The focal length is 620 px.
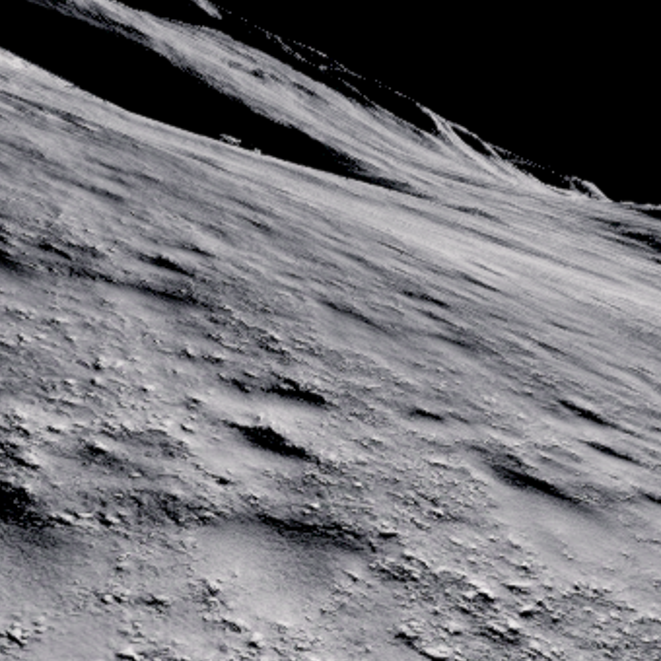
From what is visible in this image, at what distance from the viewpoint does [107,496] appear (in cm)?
376

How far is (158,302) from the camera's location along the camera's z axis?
7109mm

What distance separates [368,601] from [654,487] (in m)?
4.23

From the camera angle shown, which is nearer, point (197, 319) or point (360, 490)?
point (360, 490)

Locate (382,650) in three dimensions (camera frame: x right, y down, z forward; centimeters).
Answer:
(25, 164, 299)

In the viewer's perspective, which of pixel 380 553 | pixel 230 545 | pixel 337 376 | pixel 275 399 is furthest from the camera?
pixel 337 376

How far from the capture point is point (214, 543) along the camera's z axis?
3.56 metres

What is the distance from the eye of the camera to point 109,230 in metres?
9.03

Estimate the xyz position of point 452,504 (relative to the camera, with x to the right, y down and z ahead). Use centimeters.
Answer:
(94, 135, 461)

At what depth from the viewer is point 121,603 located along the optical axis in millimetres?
2975

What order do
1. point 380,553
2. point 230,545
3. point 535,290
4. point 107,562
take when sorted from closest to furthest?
point 107,562 → point 230,545 → point 380,553 → point 535,290

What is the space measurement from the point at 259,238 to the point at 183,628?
29.5ft

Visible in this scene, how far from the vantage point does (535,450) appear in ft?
20.2

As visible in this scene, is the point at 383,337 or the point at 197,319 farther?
the point at 383,337

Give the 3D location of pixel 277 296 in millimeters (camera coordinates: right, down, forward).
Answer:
(-635, -390, 8562)

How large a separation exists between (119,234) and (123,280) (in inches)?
71.3

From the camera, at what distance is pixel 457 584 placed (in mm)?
3656

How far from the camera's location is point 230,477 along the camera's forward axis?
427 cm

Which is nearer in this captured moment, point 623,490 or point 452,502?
point 452,502

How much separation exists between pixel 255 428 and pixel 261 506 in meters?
1.09

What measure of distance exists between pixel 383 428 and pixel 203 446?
1.77 meters

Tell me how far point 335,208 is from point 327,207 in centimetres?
31

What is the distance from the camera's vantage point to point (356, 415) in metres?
5.83
